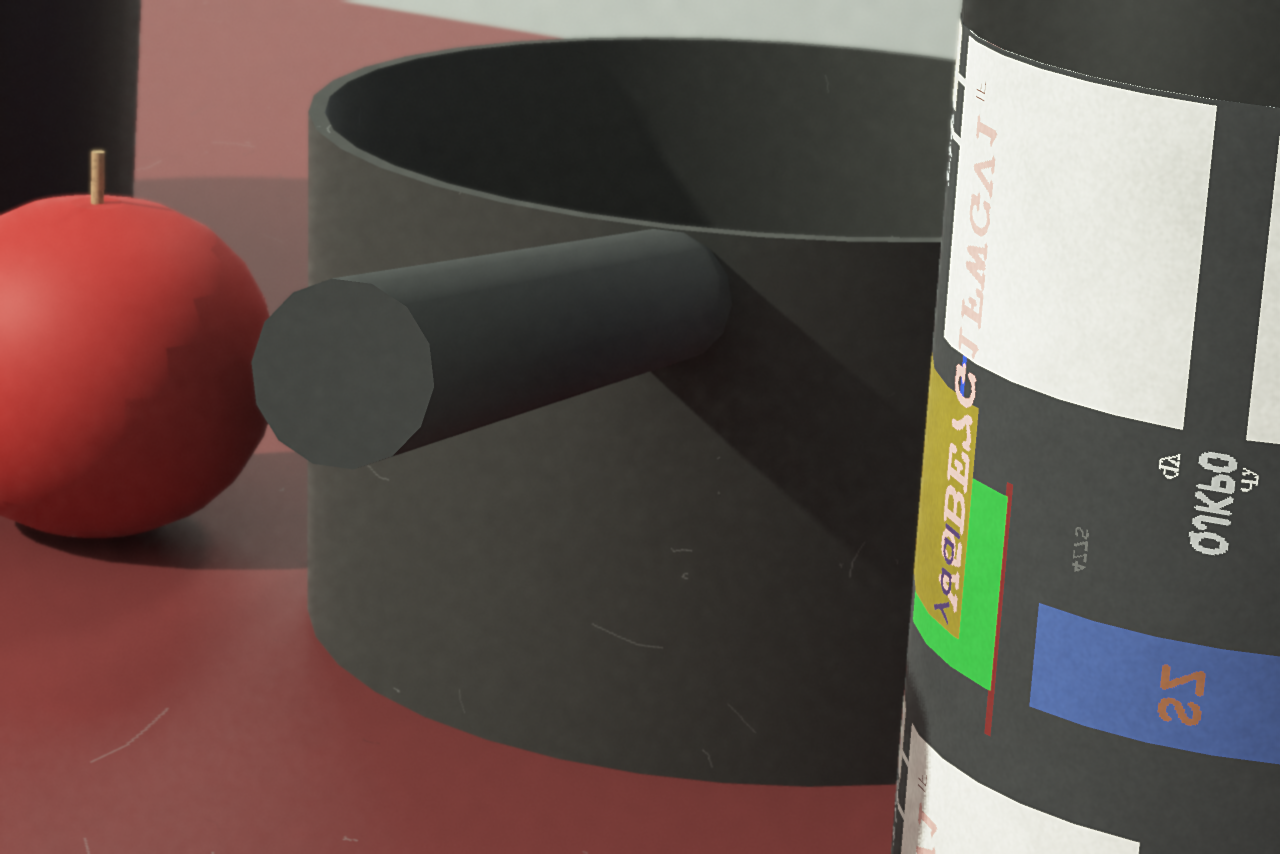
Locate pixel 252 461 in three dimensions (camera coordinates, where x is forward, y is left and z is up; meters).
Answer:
(0.744, 0.082, -0.007)

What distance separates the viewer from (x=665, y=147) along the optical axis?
28.46 inches

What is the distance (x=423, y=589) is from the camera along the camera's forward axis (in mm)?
605

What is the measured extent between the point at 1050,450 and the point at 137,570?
31.0 cm

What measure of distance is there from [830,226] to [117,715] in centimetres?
20.1

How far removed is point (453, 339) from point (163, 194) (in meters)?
0.57

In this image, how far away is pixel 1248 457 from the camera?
388 mm

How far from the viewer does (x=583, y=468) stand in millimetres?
579

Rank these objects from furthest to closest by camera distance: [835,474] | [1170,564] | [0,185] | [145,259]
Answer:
[0,185] → [145,259] → [835,474] → [1170,564]

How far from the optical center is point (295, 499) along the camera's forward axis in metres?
0.72

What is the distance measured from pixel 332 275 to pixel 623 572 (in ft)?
0.26

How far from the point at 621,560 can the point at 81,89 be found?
242 millimetres

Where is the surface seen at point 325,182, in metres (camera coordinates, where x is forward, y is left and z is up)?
(0.615, 0.055, 0.043)

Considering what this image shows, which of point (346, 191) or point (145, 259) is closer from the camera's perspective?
point (346, 191)

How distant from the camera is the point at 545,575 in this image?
588mm

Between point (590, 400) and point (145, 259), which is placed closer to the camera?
point (590, 400)

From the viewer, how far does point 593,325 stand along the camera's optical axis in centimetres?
47.5

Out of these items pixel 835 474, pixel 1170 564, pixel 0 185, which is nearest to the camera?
pixel 1170 564

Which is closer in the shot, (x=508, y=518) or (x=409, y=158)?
(x=508, y=518)

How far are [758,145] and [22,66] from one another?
0.16m

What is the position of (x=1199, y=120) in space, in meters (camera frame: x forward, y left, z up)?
(0.380, -0.060, 0.033)

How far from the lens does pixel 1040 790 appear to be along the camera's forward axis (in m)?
0.41

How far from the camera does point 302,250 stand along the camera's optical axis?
3.009 feet
